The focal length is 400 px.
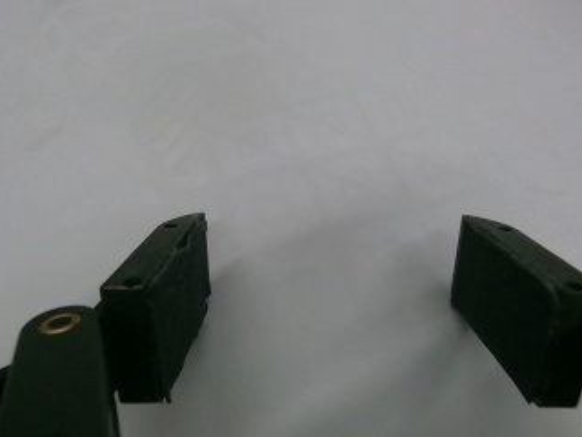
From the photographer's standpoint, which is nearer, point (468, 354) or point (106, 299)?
point (106, 299)

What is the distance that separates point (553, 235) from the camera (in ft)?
0.603

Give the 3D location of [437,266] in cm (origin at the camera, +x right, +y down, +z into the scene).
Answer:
(6.0, 2.0, 16.2)

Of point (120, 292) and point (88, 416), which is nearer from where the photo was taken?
point (88, 416)

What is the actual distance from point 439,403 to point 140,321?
105mm

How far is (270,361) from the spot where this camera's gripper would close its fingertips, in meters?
0.047

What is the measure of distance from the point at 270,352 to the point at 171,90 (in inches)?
5.33

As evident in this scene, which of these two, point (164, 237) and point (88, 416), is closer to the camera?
point (88, 416)

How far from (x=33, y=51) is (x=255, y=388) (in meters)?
0.196

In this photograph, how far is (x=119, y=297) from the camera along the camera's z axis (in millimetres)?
72

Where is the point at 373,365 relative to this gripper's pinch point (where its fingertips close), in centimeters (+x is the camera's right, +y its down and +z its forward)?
(1.8, 4.2, 2.0)

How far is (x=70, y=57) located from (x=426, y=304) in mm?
207

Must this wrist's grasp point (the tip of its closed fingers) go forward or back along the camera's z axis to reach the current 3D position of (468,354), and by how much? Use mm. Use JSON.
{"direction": "forward", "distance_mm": 29}

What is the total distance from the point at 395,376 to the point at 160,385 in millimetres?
85

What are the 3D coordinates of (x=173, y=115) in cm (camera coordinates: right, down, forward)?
(-5.6, -4.9, 18.9)

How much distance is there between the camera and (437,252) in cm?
16.7

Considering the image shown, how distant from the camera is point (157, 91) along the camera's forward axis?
0.641 feet

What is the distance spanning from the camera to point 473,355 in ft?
0.466

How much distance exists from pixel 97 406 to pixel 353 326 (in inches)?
3.97

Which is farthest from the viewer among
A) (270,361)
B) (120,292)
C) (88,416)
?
(270,361)

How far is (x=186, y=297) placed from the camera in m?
0.091

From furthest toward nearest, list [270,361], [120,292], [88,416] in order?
[270,361], [120,292], [88,416]

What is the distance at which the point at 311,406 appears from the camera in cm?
12.5

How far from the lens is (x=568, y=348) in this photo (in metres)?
0.073

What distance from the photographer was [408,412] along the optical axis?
0.127 m

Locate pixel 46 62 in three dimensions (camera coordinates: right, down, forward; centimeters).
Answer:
(-12.3, -7.8, 19.7)
